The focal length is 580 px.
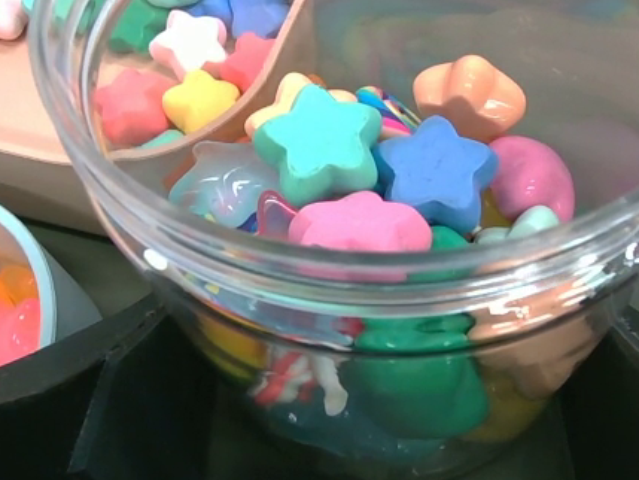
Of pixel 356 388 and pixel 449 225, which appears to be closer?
pixel 356 388

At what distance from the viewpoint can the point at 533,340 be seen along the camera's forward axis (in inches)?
3.33

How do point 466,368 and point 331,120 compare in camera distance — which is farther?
point 331,120

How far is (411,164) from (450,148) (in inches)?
0.39

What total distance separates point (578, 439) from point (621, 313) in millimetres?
30

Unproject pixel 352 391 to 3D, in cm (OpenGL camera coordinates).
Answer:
(0.5, -2.3, -9.0)

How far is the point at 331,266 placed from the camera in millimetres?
69

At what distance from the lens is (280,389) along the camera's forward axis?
9.6cm

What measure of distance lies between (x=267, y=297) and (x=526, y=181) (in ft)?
0.259

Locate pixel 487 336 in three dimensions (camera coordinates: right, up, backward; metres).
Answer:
(0.023, -0.013, -0.079)

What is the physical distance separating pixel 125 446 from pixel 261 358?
0.026 meters

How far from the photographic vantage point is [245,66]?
0.547 feet

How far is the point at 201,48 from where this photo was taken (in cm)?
16.7

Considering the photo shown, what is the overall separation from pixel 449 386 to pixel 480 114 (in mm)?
84

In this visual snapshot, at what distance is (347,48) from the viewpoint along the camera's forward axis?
0.182m

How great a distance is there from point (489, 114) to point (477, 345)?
0.084 meters

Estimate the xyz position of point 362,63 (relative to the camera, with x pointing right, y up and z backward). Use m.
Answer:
(0.014, 0.055, -0.179)

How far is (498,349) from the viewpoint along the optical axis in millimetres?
83

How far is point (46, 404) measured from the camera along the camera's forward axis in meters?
0.074

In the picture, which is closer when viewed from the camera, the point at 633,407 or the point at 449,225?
the point at 633,407

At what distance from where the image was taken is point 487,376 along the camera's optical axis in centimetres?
8.8
